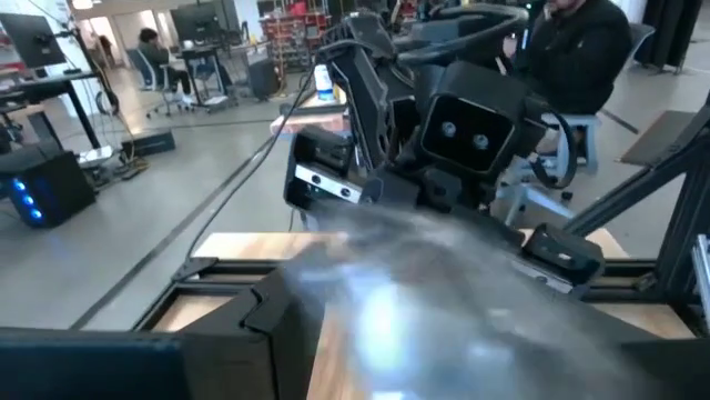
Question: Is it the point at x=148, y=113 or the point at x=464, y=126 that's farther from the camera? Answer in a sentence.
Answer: The point at x=148, y=113 lies farther out.

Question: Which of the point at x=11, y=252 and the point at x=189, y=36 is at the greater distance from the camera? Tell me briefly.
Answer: The point at x=189, y=36, by depth.

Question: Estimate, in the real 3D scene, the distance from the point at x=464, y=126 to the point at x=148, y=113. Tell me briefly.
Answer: About 5.14 m.

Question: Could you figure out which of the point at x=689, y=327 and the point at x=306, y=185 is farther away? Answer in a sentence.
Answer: The point at x=689, y=327 lies farther out.

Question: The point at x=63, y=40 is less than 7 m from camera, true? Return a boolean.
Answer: true

